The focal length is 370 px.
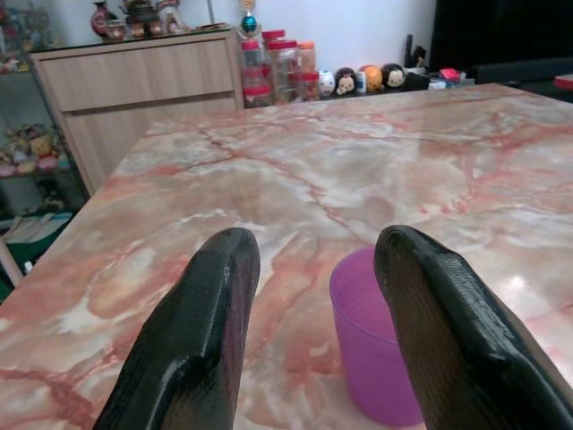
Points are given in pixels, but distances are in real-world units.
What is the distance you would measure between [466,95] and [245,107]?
0.793 metres

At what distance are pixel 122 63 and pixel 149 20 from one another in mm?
161

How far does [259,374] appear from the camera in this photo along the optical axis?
0.781 feet

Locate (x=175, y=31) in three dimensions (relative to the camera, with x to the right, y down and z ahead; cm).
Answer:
(-36.9, -59.2, 117.3)

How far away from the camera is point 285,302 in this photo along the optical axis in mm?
294

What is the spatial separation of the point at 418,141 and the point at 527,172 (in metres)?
0.178

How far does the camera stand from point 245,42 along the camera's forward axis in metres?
1.296

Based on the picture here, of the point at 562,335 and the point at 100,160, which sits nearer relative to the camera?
the point at 562,335

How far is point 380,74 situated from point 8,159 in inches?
64.11

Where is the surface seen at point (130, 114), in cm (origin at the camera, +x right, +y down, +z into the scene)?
(-50.1, -31.3, 114.2)

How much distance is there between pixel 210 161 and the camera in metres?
0.596

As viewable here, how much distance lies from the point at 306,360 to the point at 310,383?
18mm

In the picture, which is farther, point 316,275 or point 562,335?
point 316,275

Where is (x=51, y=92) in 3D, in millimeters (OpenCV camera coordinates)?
(-714, -362, 1083)

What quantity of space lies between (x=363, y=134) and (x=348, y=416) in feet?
1.710

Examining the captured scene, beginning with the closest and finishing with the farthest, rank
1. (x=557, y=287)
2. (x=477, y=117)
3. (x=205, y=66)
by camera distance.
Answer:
(x=557, y=287) < (x=477, y=117) < (x=205, y=66)

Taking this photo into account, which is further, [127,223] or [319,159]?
[319,159]

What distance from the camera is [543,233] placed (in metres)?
0.345

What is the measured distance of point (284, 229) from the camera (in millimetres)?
391

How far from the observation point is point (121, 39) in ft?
3.539

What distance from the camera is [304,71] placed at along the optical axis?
148.0 centimetres

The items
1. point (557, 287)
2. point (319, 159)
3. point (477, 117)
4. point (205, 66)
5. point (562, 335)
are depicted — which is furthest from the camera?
point (205, 66)

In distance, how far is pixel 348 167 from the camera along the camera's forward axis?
0.525 meters
